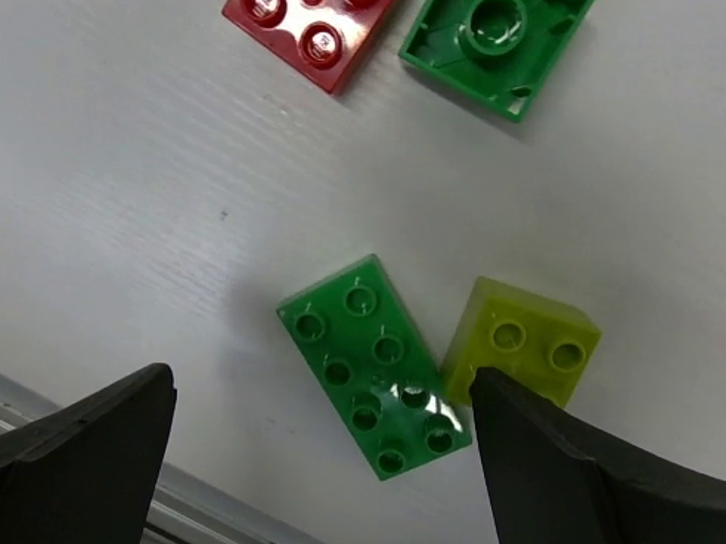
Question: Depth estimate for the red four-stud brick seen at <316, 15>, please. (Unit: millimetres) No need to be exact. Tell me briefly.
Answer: Its depth is about 131 mm.

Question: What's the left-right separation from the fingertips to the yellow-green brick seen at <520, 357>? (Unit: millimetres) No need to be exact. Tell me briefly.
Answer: From here, 52 mm right.

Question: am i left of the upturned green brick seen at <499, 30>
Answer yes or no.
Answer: yes

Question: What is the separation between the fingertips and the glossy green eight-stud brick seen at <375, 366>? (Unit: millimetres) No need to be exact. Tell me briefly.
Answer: The glossy green eight-stud brick seen at <375, 366> is 24 mm away.

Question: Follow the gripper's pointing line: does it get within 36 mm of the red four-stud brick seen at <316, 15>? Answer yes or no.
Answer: no

